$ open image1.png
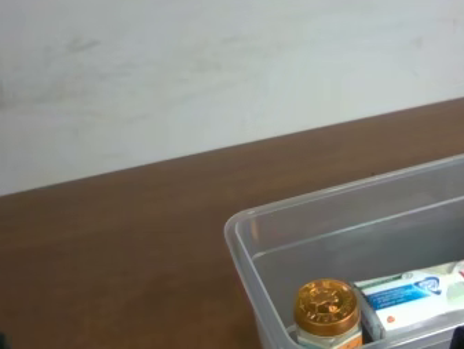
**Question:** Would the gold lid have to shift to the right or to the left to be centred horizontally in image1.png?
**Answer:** left

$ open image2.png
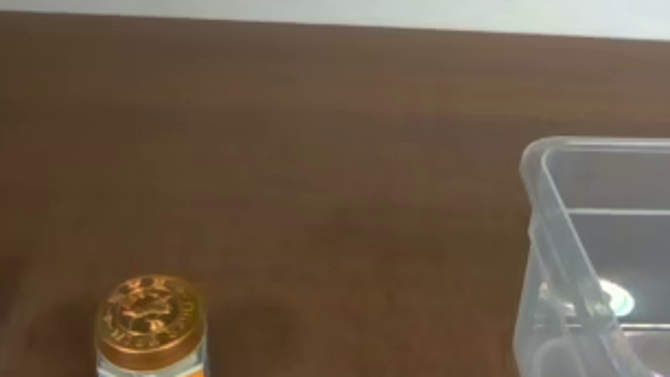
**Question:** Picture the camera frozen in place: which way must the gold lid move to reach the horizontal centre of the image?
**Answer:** right

